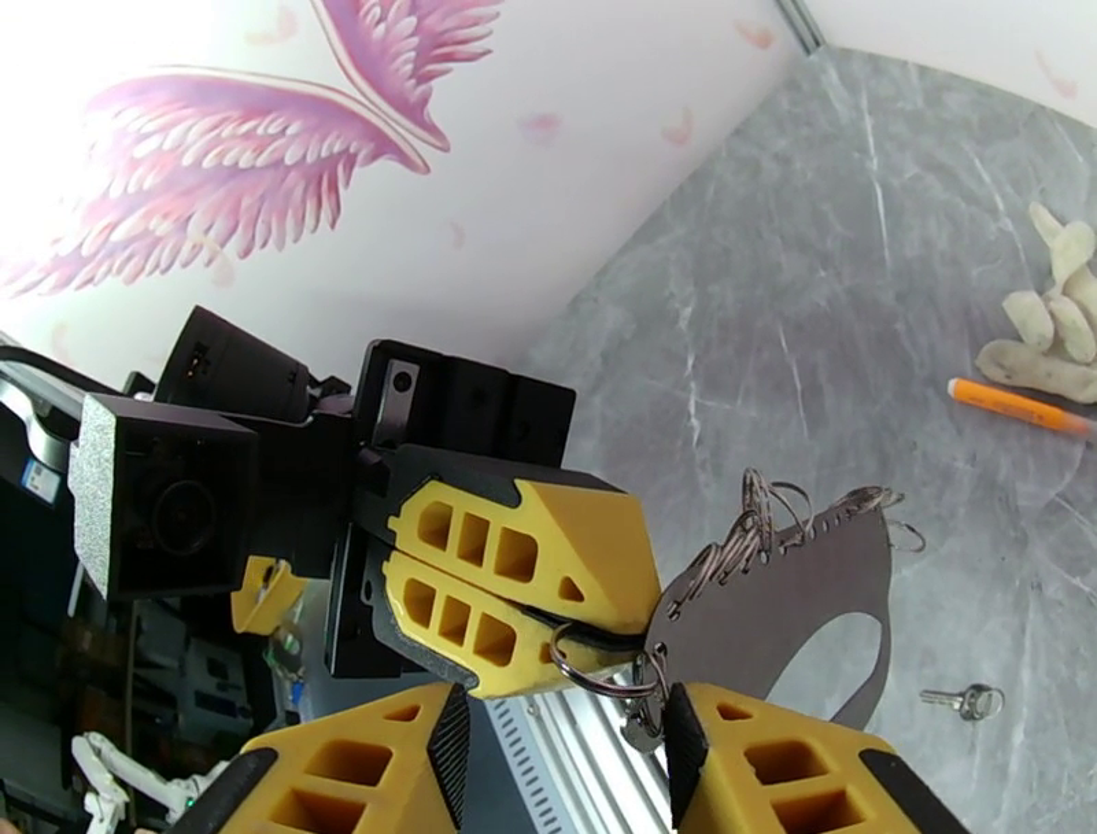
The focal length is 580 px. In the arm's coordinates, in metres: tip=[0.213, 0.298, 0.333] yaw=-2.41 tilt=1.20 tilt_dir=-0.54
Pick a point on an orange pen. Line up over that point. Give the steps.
Orange pen: at (1022, 408)
Where the gripper would land: (870, 719)
Offset right in the picture ≈ 0.166 m
Offset up in the picture ≈ 0.167 m
Picture right, in the arm's axes = (cos(yaw), sin(yaw)) = (cos(-2.41), sin(-2.41)) = (-0.744, -0.668)
Picture up, in the arm's axes = (-sin(yaw), cos(yaw)) = (0.668, -0.744)
Move = offset right · picture right + offset up · picture up = 0.166 · (-0.744, -0.668) + 0.167 · (0.668, -0.744) = (-0.012, -0.235) m
New position = tip + move = (0.213, 0.298) + (-0.012, -0.235) = (0.201, 0.063) m
Length of the move = √((-0.012)² + (-0.235)²) = 0.235 m
Lined up to begin with (within 0.02 m)? 0.235 ≥ 0.02, so no
